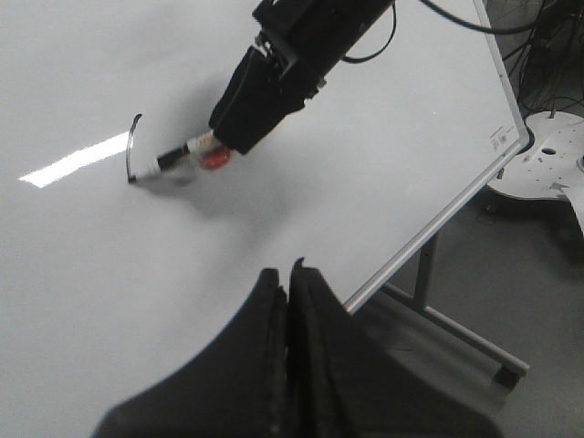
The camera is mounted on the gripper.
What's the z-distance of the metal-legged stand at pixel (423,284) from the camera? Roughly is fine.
Roughly 123cm
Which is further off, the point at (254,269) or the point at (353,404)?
The point at (254,269)
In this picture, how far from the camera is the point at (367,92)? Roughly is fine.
Roughly 54cm
